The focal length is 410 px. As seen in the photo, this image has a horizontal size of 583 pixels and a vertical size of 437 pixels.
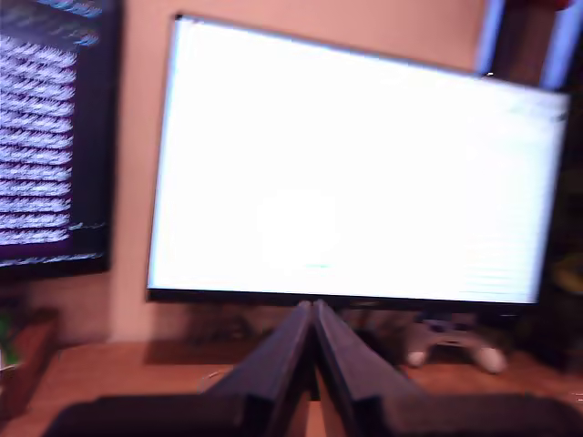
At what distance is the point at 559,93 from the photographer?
581 mm

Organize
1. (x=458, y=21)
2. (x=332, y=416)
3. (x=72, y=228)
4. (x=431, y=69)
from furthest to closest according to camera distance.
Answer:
(x=458, y=21) → (x=431, y=69) → (x=72, y=228) → (x=332, y=416)

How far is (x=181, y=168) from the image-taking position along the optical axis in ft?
1.543

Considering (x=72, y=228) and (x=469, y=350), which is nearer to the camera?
(x=72, y=228)

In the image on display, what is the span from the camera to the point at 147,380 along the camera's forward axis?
0.513 m

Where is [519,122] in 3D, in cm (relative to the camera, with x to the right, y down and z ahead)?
(30.0, -14.4, 57.1)

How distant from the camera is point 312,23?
1.957ft

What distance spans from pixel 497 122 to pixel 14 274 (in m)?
0.616

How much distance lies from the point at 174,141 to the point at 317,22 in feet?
0.955

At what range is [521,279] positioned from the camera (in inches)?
23.85

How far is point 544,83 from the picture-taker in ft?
2.223

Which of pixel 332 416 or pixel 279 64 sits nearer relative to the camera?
pixel 332 416

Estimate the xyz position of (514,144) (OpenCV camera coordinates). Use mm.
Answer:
(294, -115, 573)

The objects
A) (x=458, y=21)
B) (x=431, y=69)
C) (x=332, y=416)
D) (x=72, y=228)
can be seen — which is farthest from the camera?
(x=458, y=21)

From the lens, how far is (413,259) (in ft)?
1.825

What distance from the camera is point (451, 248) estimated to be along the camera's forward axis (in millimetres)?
569

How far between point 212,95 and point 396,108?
0.229 m

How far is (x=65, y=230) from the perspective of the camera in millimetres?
473

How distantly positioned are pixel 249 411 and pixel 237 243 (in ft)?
1.449

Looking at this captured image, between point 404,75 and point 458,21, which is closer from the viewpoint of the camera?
point 404,75

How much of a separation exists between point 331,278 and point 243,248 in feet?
0.395

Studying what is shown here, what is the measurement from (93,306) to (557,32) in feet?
2.706

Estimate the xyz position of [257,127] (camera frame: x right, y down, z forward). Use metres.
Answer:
(-0.052, -0.117, 0.486)
